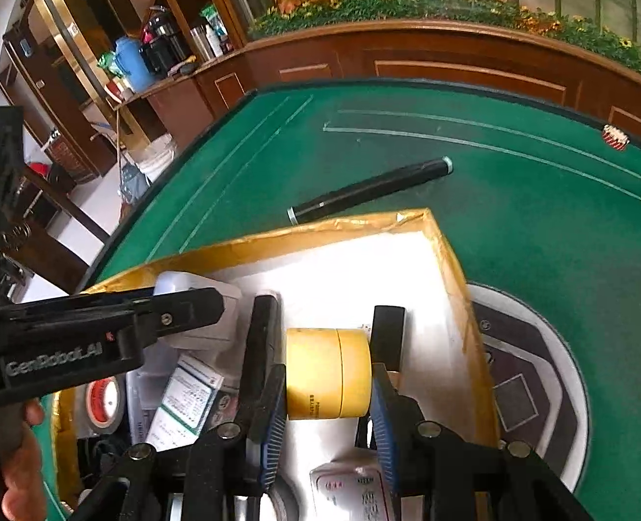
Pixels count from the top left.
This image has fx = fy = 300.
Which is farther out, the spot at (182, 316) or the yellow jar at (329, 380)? The spot at (182, 316)
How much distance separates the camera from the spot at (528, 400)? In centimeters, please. About 12.7 centimeters
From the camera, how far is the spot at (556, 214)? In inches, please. About 7.6 inches
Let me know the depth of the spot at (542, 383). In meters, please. About 0.130 meters
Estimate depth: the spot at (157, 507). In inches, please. About 1.8 inches
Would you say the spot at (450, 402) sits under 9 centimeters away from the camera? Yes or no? No
